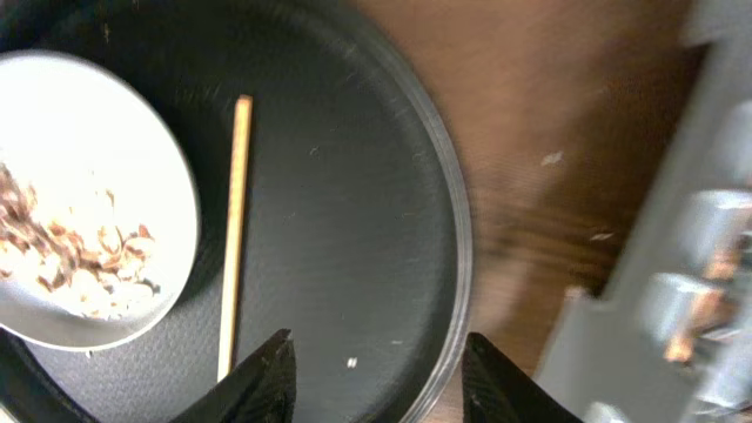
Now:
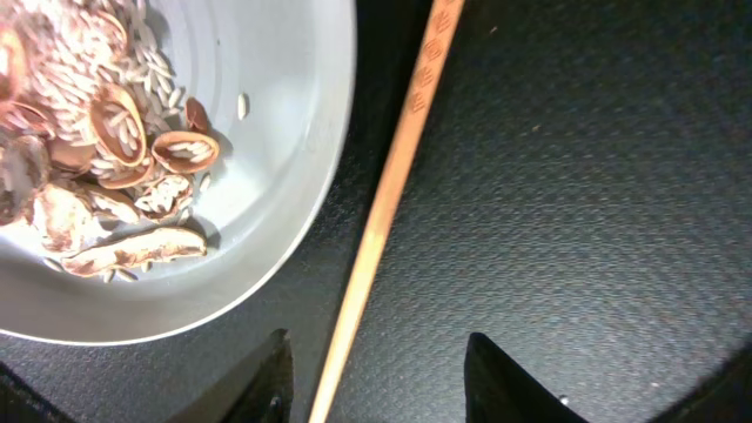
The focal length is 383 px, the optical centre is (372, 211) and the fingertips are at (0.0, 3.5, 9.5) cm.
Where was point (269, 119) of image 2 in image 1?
[173, 227]
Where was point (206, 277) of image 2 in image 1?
[151, 308]
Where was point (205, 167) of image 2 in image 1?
[148, 253]
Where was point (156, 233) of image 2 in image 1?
[129, 288]
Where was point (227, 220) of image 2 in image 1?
[159, 277]
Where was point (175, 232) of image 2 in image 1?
[139, 286]
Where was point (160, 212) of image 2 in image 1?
[129, 277]
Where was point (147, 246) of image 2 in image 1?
[125, 296]
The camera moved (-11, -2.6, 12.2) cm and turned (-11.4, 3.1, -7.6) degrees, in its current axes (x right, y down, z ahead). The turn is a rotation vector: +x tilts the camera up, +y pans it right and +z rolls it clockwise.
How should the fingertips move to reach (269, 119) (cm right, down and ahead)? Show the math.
In image 1: (173, 227)
Lens distortion: small
Without the rotation = (173, 227) rotated by (11.4, -3.1, 7.6) degrees = (147, 120)
Disparity in x = 147 − 269 = -122 px
Pixels from centre = 147 − 372 = -225 px
Depth = (focal length × move right − pixels from centre × move ahead) / disparity = (383 × (-11) − (-225) × 12.2) / (-122) = (-4213 − (-2745)) / (-122) = -1468 / (-122) = 12.0 cm
Right of the camera = (x − centre x) × depth / focal length = (269 − 372) × 12.0 / 383 = -3.2 cm
Down from the camera = (y − centre y) × depth / focal length = (119 − 211) × 12.0 / 383 = -2.9 cm
Offset = (right, down, depth) − fingertips = (-3.2, -2.9, 12.0) − (0.0, 3.5, 9.5) = (-3.2, -6.4, 2.5) cm
Would the fingertips close on that exact spot? no
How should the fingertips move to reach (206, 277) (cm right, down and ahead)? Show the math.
In image 1: (151, 308)
Lens distortion: small
Without the rotation = (151, 308) rotated by (11.4, -3.1, 7.6) degrees = (122, 200)
Disparity in x = 122 − 206 = -84 px
Pixels from centre = 122 − 372 = -250 px
Depth = (focal length × move right − pixels from centre × move ahead) / disparity = (383 × (-11) − (-250) × 12.2) / (-84) = (-4213 − (-3050)) / (-84) = -1163 / (-84) = 13.8 cm
Right of the camera = (x − centre x) × depth / focal length = (206 − 372) × 13.8 / 383 = -6.0 cm
Down from the camera = (y − centre y) × depth / focal length = (277 − 211) × 13.8 / 383 = 2.4 cm
Offset = (right, down, depth) − fingertips = (-6.0, 2.4, 13.8) − (0.0, 3.5, 9.5) = (-6.0, -1.1, 4.3) cm
Would the fingertips close on that exact spot? no
